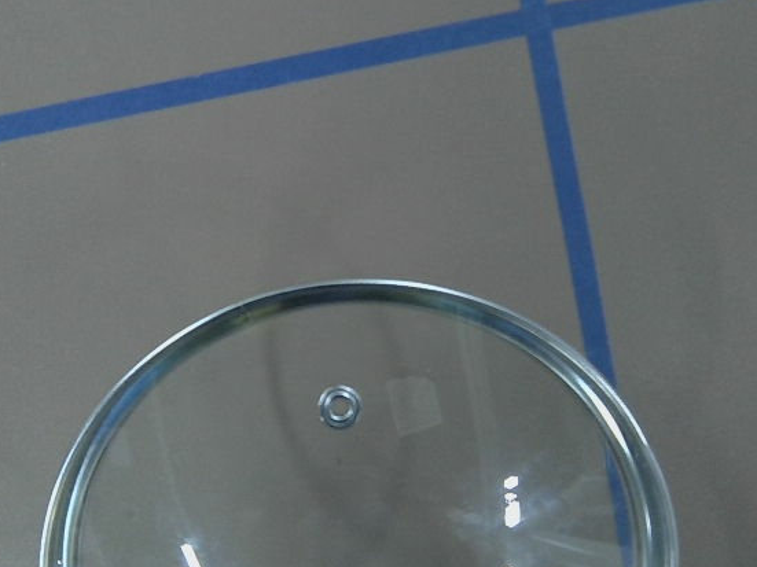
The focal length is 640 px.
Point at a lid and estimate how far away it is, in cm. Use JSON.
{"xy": [327, 475], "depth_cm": 24.2}
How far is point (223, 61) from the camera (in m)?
0.246
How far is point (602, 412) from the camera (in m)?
0.186
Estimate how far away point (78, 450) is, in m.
0.195
